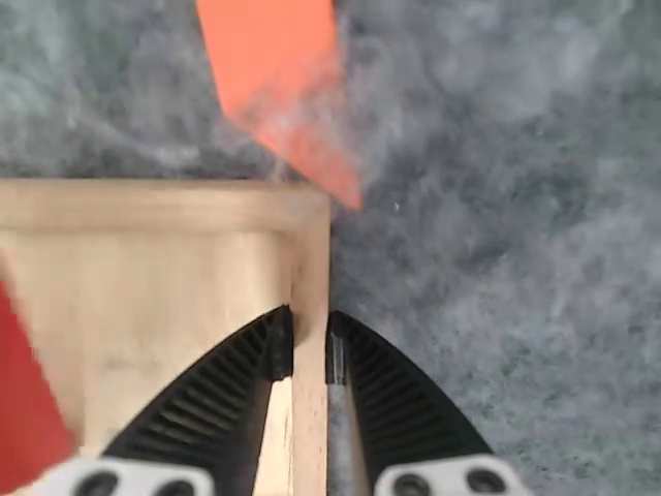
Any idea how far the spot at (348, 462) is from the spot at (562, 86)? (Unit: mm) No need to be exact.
About 115 mm.

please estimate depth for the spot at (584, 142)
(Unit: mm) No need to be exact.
About 103 mm.

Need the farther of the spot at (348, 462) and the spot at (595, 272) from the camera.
The spot at (348, 462).

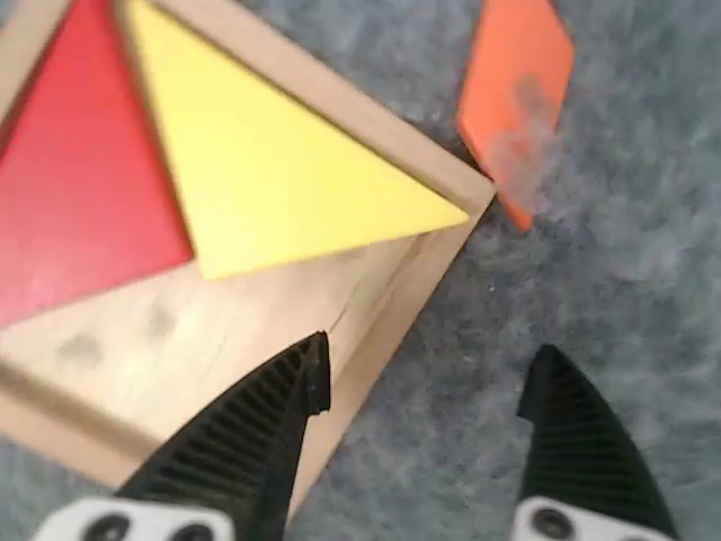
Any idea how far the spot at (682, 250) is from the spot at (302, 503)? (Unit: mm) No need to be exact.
About 136 mm.

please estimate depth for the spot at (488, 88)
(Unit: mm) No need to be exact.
About 133 mm.

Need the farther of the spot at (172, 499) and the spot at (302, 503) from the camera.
The spot at (302, 503).

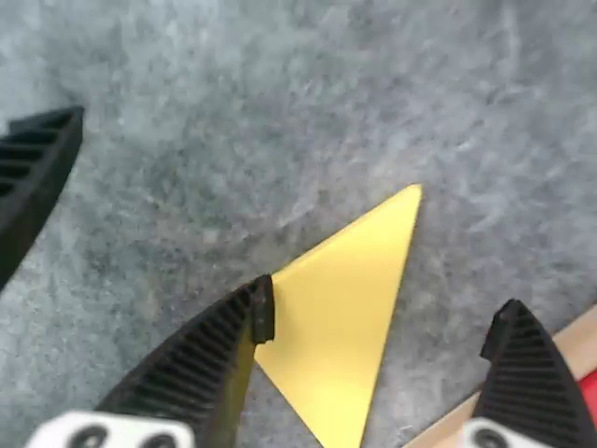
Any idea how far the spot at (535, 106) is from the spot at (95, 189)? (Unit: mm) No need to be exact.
About 132 mm.

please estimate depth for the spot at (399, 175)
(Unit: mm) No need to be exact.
About 125 mm.

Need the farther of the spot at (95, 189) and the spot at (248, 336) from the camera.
The spot at (95, 189).

